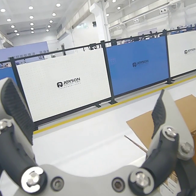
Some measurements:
Query: distance the surface at 52,25 and the surface at 120,101
Reply in plain English.
Result: 6.70 meters
Query: For this image, determine the depth of the surface at 119,54. Reply in plain English.
Result: The depth is 2.61 meters.
Query: I want to know how far the surface at 51,84 is from the surface at 108,166. Reply in plain English.
Result: Approximately 1.47 meters.
Query: What's the depth to the surface at 67,28? Reply in plain English.
Result: 7.33 meters from the camera.
Query: I want to know how far the surface at 51,84 is from the camera. Reply in plain English.
Result: Roughly 2.28 meters.
Query: Can you tell how far the surface at 42,24 is from the camera? Reply in plain English.
Result: About 7.15 meters from the camera.
Query: How far back from the lens is the surface at 52,25? Reply in plain English.
Result: It's 7.32 meters away.
